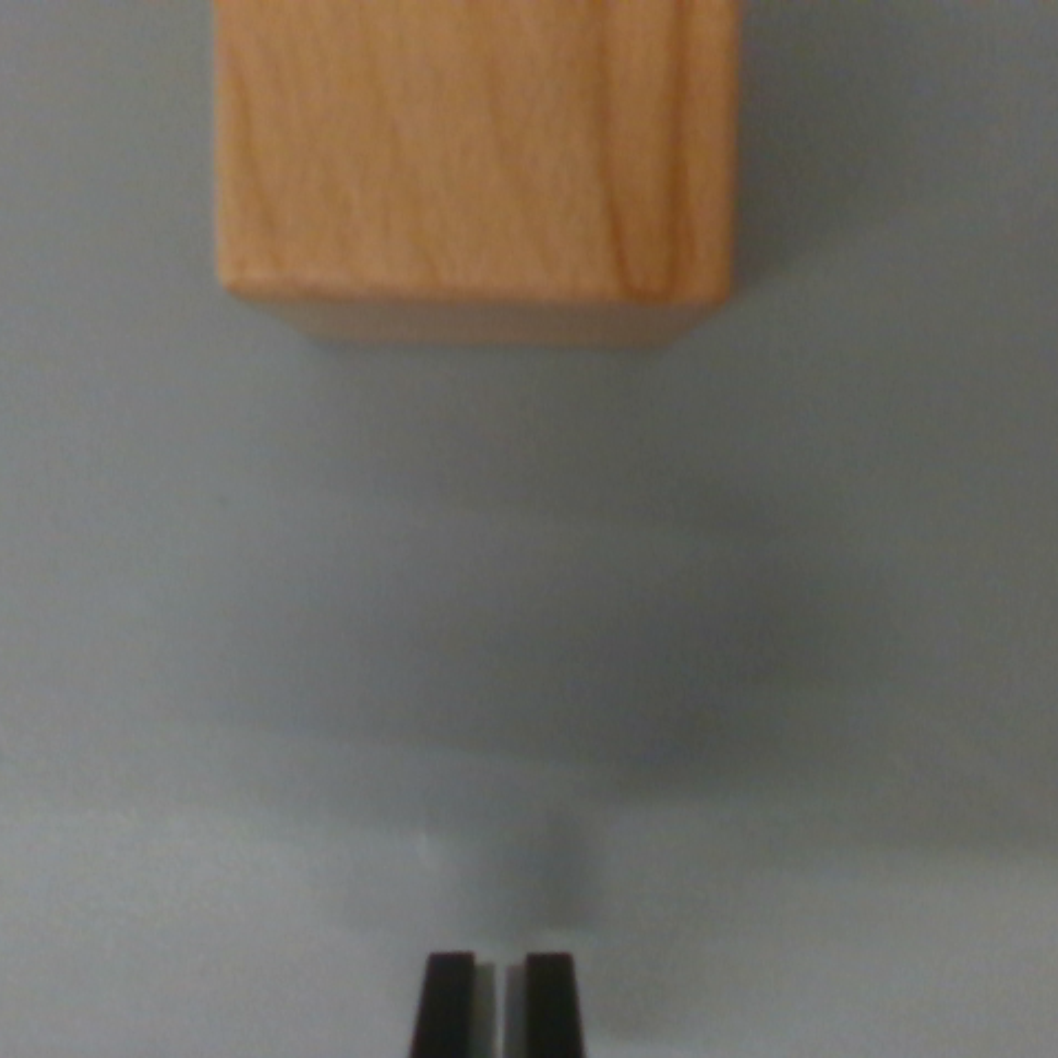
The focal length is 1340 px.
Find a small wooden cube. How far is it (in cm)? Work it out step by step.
Location: (448, 170)
Edges: (217, 173), (730, 173)
Span in the image = 730 − 217 = 513 px
True span ≈ 4.3 cm
Distance from the camera = focal length × true span / span in the image = 1340 × 4.3 / 513 = 11.2 cm
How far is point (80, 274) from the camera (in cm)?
15.6
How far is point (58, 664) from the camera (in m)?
0.16
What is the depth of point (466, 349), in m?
0.16
